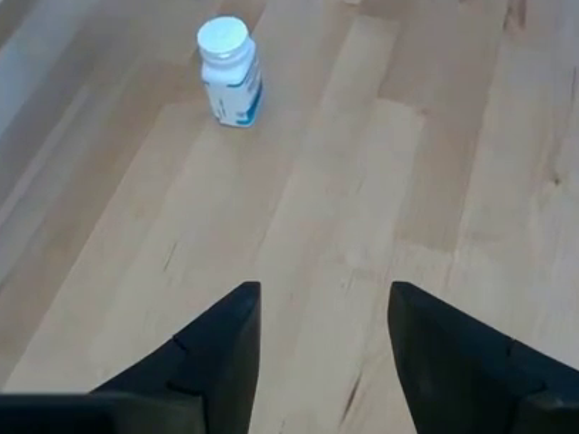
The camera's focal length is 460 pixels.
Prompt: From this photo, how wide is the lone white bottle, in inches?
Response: 1.9

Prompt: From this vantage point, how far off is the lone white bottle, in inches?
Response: 14.2

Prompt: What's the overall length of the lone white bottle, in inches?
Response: 3.5

